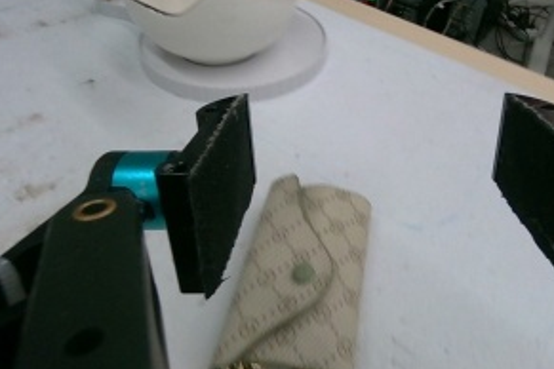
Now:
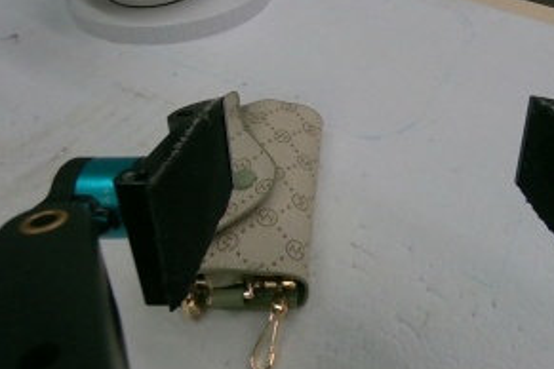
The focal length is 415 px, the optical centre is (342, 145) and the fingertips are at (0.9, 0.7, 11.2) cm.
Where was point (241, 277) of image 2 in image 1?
out of view
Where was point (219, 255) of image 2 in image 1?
[278, 349]
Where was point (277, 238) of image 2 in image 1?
[329, 336]
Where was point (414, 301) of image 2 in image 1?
out of view
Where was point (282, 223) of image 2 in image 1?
[334, 319]
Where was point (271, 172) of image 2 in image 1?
[328, 267]
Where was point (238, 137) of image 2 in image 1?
[298, 227]
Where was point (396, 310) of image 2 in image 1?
out of view
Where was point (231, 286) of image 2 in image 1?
out of view
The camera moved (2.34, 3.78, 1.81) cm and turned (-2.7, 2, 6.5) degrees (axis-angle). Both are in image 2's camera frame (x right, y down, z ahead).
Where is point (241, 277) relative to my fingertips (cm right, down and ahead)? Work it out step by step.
In image 1: out of view, so can't triangulate
Estimated depth ≈ 15.9 cm
Right of the camera = (x - centre x) * depth / focal length = (241 - 342) * 15.9 / 415 = -3.9 cm
Down from the camera = (y - centre y) * depth / focal length = (277 - 145) * 15.9 / 415 = 5.1 cm
From the fingertips = (right, down, depth) - fingertips = (-3.9, 5.1, 15.9) - (0.9, 0.7, 11.2) = (-4.8, 4.4, 4.7) cm
Is that point where the fingertips would close? no
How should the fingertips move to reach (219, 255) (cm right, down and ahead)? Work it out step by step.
In image 1: (278, 349)
Lens distortion: small
With the camera's turn undone = (278, 349) rotated by (2.7, -2, -6.5) degrees = (287, 333)
Shift in y = 333 - 255 = 78 px
Pixels from centre = 333 - 145 = 188 px
Depth = (focal length * move down - pixels from centre * move ahead) / shift = (415 * 3.78 - 188 * 1.81) / 78 = (1568.7 - 340.28) / 78 = 1228.42 / 78 = 15.7 cm
Right of the camera = (x - centre x) * depth / focal length = (219 - 342) * 15.7 / 415 = -4.7 cm
Down from the camera = (y - centre y) * depth / focal length = (255 - 145) * 15.7 / 415 = 4.2 cm
From the fingertips = (right, down, depth) - fingertips = (-4.7, 4.2, 15.7) - (0.9, 0.7, 11.2) = (-5.6, 3.5, 4.5) cm
Is that point where the fingertips would close? no
